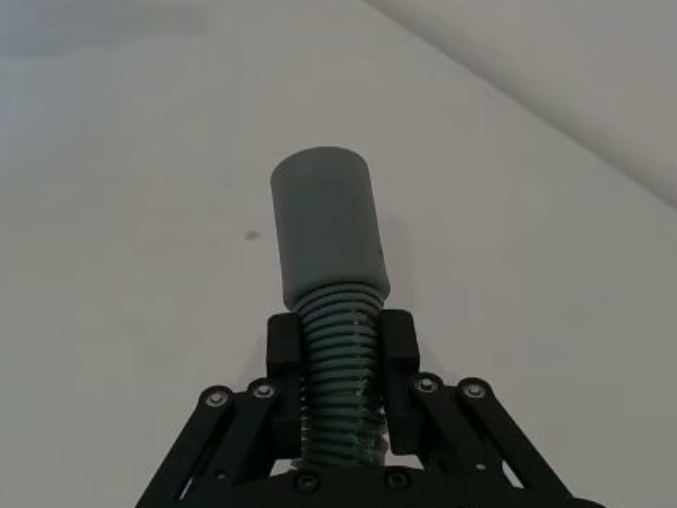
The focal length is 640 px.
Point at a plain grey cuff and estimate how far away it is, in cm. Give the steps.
Location: (329, 222)
Endpoints: (276, 231), (377, 218)
Size in the image = sqrt((377 - 276)^2 + (231 - 218)^2) = 102 px
Real size: about 2.8 cm
Depth = focal length * real size / size in the image = 640 * 2.8 / 102 = 17.6 cm
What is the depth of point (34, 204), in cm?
26.1
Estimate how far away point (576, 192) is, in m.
0.271
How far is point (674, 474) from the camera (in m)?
0.217
